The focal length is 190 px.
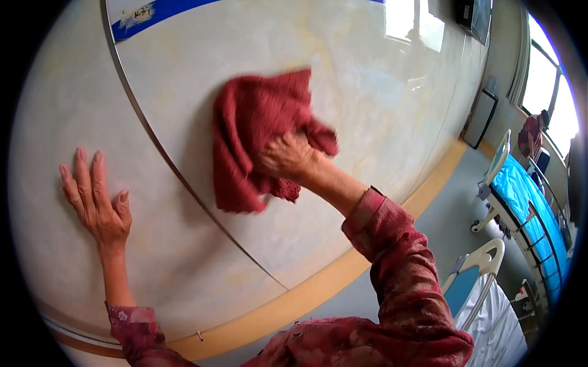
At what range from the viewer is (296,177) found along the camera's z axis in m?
0.266

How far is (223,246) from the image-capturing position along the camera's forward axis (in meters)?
0.365

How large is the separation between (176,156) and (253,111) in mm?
112

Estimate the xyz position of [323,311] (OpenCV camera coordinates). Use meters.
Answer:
(0.189, 0.871, 1.010)

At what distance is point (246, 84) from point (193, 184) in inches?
6.15

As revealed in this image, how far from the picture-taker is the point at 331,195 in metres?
0.271

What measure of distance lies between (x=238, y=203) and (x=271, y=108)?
5.01 inches

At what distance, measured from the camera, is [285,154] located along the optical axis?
0.250 meters

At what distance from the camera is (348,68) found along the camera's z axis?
0.835 feet

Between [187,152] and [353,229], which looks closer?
[187,152]

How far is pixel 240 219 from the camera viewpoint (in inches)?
13.33

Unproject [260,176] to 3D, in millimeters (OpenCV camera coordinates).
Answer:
(-57, -6, 302)

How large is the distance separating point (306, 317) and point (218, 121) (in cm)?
126.4

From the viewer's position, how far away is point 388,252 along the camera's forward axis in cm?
23.2

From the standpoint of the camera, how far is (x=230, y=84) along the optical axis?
0.174m

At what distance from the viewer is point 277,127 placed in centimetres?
22.1

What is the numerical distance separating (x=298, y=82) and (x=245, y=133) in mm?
88

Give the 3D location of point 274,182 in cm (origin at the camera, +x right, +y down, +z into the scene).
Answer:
(-3.5, 0.4, 32.9)

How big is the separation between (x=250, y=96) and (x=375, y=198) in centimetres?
21.8
